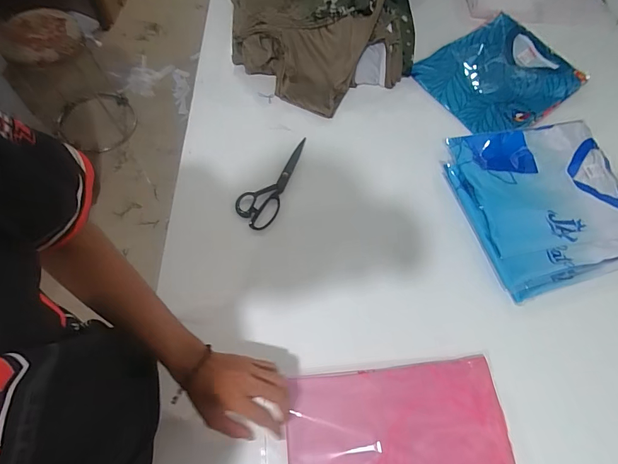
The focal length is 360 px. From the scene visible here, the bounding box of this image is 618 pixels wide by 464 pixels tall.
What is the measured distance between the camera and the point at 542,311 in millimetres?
618

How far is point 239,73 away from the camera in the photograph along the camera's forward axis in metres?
0.816

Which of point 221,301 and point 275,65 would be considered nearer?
point 221,301

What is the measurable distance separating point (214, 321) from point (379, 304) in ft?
0.916

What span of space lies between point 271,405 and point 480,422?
0.309 metres

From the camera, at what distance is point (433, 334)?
59.8 cm

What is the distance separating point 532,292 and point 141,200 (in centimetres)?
148.6

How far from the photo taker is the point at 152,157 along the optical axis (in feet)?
5.637

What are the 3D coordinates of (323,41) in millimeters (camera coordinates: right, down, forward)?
(31, -396, 757)

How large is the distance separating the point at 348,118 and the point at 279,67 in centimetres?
18.6

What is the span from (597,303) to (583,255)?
0.091 meters

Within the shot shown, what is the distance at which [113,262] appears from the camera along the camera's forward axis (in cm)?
43.1

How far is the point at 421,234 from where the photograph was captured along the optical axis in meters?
0.650

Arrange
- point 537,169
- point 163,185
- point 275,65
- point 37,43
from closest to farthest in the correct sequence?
point 537,169 < point 275,65 < point 37,43 < point 163,185

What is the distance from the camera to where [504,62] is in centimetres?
84.8

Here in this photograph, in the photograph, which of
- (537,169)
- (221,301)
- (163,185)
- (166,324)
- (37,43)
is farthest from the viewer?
(163,185)

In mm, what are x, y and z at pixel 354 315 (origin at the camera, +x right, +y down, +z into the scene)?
(78, 143, 612)

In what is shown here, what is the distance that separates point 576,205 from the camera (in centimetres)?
66.5

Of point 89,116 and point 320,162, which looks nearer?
point 320,162

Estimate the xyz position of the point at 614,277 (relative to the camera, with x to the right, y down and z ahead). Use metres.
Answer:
(0.556, 0.082, 0.642)

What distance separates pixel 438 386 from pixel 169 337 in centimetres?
39.4

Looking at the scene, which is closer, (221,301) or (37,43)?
(221,301)

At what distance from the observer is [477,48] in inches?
33.34
